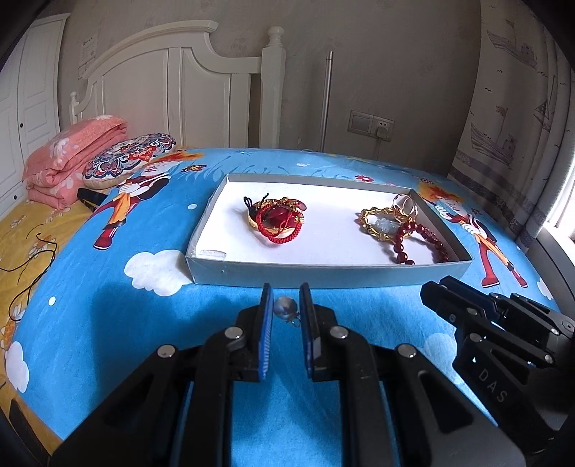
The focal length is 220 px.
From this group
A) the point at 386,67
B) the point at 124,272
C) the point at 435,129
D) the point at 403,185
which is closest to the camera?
the point at 124,272

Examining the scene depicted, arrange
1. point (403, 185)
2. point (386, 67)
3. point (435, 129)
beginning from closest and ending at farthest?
point (403, 185) → point (386, 67) → point (435, 129)

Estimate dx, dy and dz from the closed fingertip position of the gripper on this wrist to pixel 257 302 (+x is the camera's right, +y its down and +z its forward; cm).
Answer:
(-2.4, 2.0, 4.7)

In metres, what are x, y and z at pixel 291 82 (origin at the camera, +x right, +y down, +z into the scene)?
(0.018, -0.588, 0.701)

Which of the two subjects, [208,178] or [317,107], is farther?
[317,107]

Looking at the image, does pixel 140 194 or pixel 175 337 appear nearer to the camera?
pixel 175 337

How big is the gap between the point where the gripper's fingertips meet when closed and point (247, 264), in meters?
0.05

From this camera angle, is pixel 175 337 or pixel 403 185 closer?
pixel 175 337

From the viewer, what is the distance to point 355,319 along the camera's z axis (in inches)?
6.67

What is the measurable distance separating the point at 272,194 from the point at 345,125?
64.3 centimetres

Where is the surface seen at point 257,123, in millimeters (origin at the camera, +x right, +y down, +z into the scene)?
(-116, -448, 793)

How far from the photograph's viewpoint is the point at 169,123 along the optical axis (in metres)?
0.83

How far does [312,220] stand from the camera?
272 mm

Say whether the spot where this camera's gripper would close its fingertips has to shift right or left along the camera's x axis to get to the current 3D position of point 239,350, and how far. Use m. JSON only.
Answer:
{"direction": "left", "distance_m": 0.018}

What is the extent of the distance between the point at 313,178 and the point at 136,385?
30.6 centimetres

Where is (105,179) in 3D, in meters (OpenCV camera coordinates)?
(-0.556, -0.176, 0.492)

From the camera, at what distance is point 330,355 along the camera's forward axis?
72 mm

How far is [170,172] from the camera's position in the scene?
36.9 cm

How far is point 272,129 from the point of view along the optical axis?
2.519 ft

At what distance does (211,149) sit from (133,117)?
0.83 metres

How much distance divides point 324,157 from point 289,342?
1.412ft

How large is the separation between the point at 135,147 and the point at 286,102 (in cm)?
58.1

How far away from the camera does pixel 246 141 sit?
843 millimetres

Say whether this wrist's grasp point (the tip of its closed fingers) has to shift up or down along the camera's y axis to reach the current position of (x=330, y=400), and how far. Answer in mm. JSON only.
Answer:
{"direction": "down", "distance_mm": 74}

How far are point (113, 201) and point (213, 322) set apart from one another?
296 millimetres

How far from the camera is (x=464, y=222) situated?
0.32 m

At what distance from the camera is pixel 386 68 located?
58.9cm
